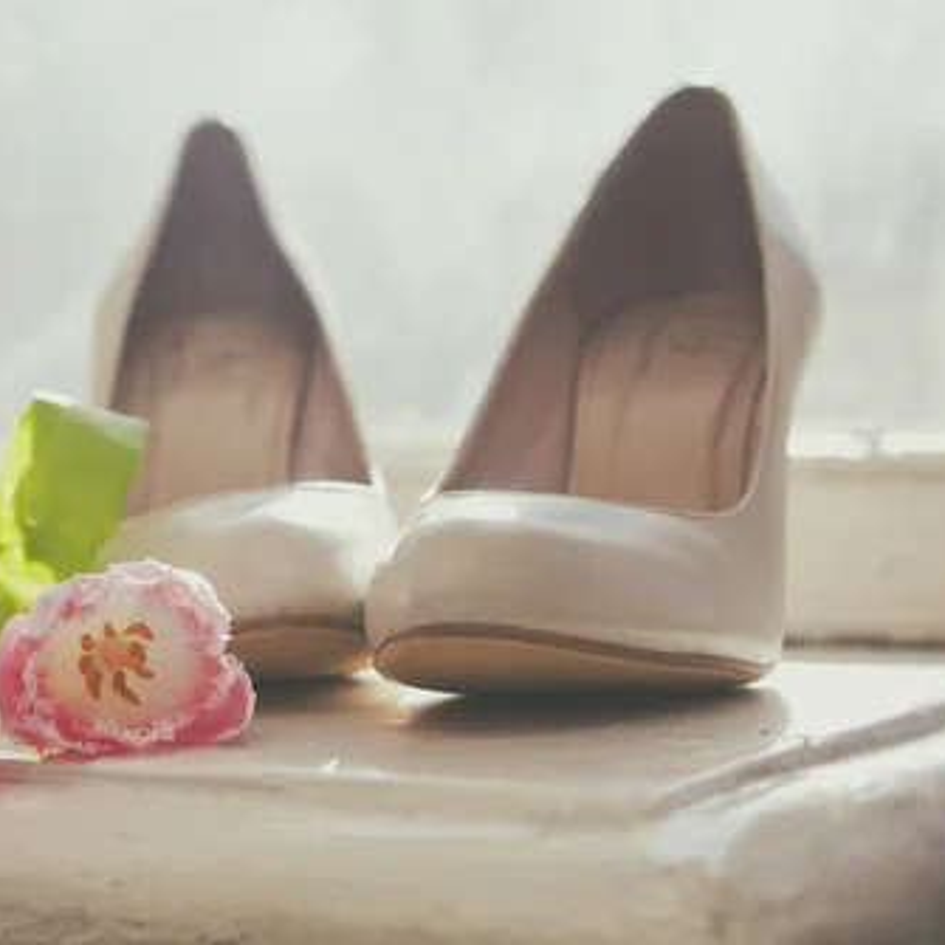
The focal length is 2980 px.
Tell me the width of the white high heel shoe @ (x=622, y=444) in the real world. No need to be exact. -> 0.06 m
Tell me the distance from the viewpoint to the white high heel shoe @ (x=622, y=444). No need to be exact. -> 0.63 m
